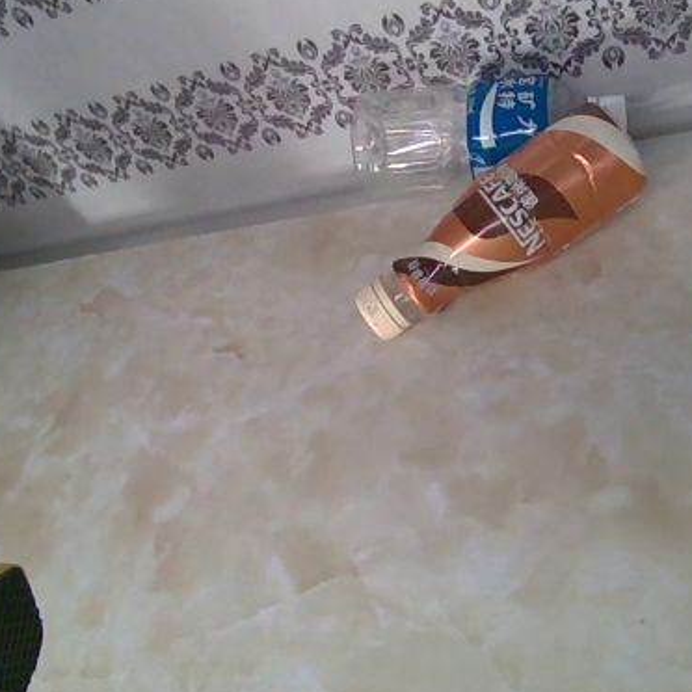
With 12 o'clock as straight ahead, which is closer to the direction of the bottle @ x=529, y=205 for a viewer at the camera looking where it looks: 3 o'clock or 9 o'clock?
3 o'clock
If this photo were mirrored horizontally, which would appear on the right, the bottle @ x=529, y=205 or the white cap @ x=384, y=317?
the white cap
